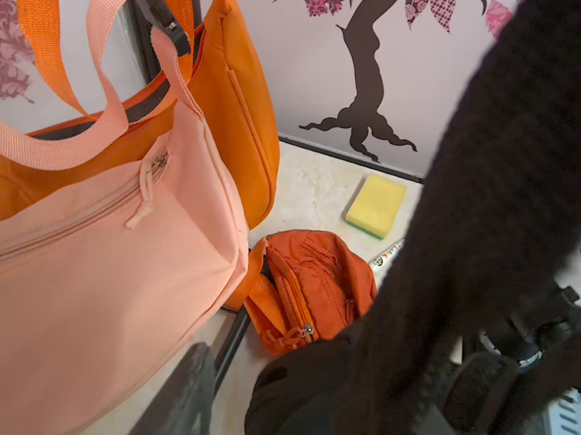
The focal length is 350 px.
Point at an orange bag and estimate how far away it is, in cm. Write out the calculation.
Pixel: (304, 292)
Endpoints: (256, 329), (346, 246)
Size in the image = sqrt((346 - 256)^2 + (329 - 246)^2) = 122 px
Physical size: about 15.3 cm
Distance from the camera = focal length * physical size / size in the image = 350 * 15.3 / 122 = 43.9 cm
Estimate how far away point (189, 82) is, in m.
0.273
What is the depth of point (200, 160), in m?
0.277
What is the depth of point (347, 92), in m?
0.723
